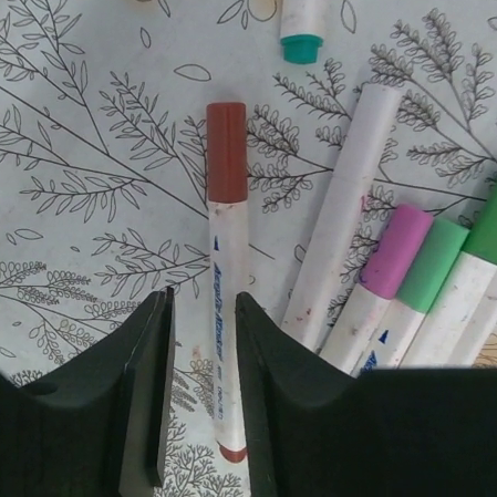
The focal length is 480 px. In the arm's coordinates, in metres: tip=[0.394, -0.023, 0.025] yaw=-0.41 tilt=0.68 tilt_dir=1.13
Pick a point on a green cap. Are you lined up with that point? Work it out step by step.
Green cap: at (439, 250)
Spot straight below the gripper: (201, 282)
Gap right in the picture ≈ 0.076 m
Gap up in the picture ≈ 0.014 m
Picture right, in the arm's axes = (cos(yaw), sin(yaw)) = (cos(-0.41), sin(-0.41)) = (0.917, -0.399)
Picture up, in the arm's axes = (-sin(yaw), cos(yaw)) = (0.399, 0.917)
Move = gap right · picture right + gap up · picture up = 0.076 · (0.917, -0.399) + 0.014 · (0.399, 0.917) = (0.075, -0.017) m
Goal = tip + move = (0.394, -0.023) + (0.075, -0.017) = (0.469, -0.040) m
Length of the move = √(0.075² + (-0.017)²) = 0.077 m
Lined up (within 0.02 m)? 0.077 ≥ 0.02, so no
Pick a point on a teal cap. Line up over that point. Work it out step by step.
Teal cap: at (299, 45)
Spot straight below the gripper: (201, 282)
Gap right in the picture ≈ 0.028 m
Gap up in the picture ≈ 0.076 m
Picture right, in the arm's axes = (cos(yaw), sin(yaw)) = (cos(-0.41), sin(-0.41)) = (0.917, -0.399)
Picture up, in the arm's axes = (-sin(yaw), cos(yaw)) = (0.399, 0.917)
Move = gap right · picture right + gap up · picture up = 0.028 · (0.917, -0.399) + 0.076 · (0.399, 0.917) = (0.056, 0.059) m
Goal = tip + move = (0.394, -0.023) + (0.056, 0.059) = (0.450, 0.036) m
Length of the move = √(0.056² + 0.059²) = 0.081 m
Already lined up (within 0.02 m)? 0.081 ≥ 0.02, so no
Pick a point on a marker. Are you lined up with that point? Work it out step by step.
Marker: at (384, 270)
Spot straight below the gripper: (201, 282)
Gap right in the picture ≈ 0.059 m
Gap up in the picture ≈ 0.007 m
Picture right, in the arm's axes = (cos(yaw), sin(yaw)) = (cos(-0.41), sin(-0.41)) = (0.917, -0.399)
Picture up, in the arm's axes = (-sin(yaw), cos(yaw)) = (0.399, 0.917)
Move = gap right · picture right + gap up · picture up = 0.059 · (0.917, -0.399) + 0.007 · (0.399, 0.917) = (0.057, -0.017) m
Goal = tip + move = (0.394, -0.023) + (0.057, -0.017) = (0.451, -0.040) m
Length of the move = √(0.057² + (-0.017)²) = 0.059 m
Lined up (within 0.02 m)? 0.059 ≥ 0.02, so no
